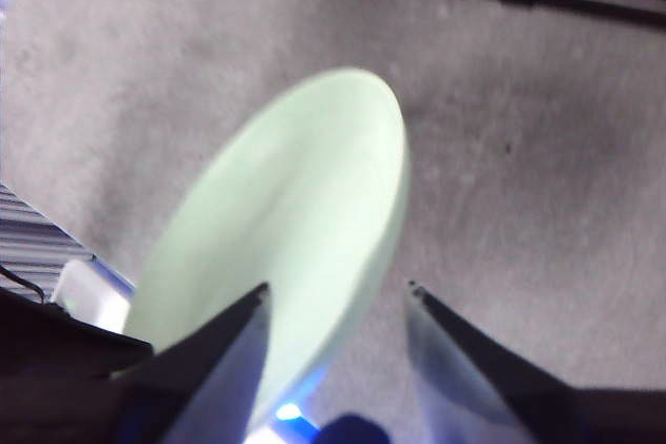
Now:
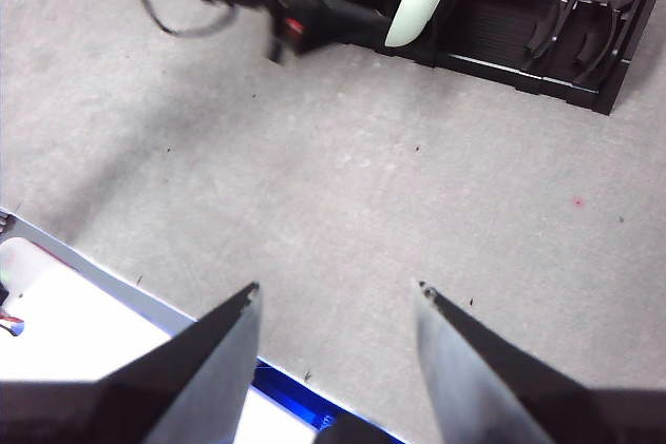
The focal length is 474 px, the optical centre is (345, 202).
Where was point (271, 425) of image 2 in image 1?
out of view
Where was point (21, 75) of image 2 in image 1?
[52, 68]
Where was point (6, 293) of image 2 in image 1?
[71, 319]
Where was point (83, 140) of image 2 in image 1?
[117, 146]
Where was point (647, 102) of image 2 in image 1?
out of view
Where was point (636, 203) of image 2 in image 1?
out of view
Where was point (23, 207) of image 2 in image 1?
[75, 226]
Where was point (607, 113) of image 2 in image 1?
out of view
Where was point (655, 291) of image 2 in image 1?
out of view
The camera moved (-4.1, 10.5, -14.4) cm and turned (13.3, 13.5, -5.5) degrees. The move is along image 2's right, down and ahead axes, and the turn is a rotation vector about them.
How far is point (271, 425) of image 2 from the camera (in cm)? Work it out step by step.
Match in image 1: out of view, so can't triangulate
Depth ≈ 42.9 cm
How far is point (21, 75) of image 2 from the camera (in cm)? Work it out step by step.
Match in image 1: (52, 68)
Lens distortion: small
Without the rotation = (52, 68) rotated by (-13.3, -13.5, 5.5) degrees = (-99, 130)
Disparity in x = -99 - 21 = -120 px
Pixels from centre = -99 - 345 = -444 px
Depth = (focal length × move right - pixels from centre × move ahead) / disparity = (474 × (-4.1) - (-444) × (-14.4)) / (-120) = (-1943.4 - 6393.6) / (-120) = -8337 / (-120) = 69.5 cm
